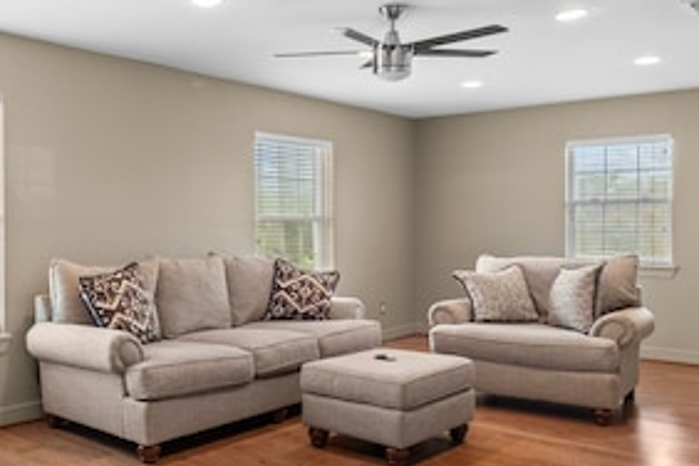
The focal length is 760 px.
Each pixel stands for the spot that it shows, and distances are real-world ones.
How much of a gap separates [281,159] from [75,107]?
96.1 inches

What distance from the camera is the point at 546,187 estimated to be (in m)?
8.22

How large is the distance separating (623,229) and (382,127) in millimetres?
2486

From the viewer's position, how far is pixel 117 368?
3.92 metres

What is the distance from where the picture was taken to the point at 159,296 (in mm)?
4937

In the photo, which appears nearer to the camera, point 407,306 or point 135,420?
point 135,420

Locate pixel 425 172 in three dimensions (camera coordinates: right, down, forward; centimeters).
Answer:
(77, -67, 890)

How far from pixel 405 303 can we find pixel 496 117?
2193 millimetres

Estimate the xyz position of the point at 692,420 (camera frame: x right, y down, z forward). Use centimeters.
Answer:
(210, 120, 539)

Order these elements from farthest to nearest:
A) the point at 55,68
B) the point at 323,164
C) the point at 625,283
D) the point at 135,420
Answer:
the point at 323,164 > the point at 625,283 > the point at 55,68 > the point at 135,420

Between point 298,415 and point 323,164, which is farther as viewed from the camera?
point 323,164

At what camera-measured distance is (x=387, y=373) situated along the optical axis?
4172 millimetres

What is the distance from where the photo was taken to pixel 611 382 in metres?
5.17

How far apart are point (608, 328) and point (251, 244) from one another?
9.17 ft

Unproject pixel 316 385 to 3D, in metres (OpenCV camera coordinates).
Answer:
(-0.21, 0.86, 4.29)

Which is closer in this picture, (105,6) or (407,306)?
(105,6)

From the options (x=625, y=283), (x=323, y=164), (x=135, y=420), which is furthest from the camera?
(x=323, y=164)

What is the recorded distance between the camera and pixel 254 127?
657 cm

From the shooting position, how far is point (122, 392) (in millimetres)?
3955

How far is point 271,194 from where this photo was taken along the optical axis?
271 inches

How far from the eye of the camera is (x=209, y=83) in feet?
20.0

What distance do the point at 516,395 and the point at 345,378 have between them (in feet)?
5.56

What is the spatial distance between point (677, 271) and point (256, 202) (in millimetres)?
3866
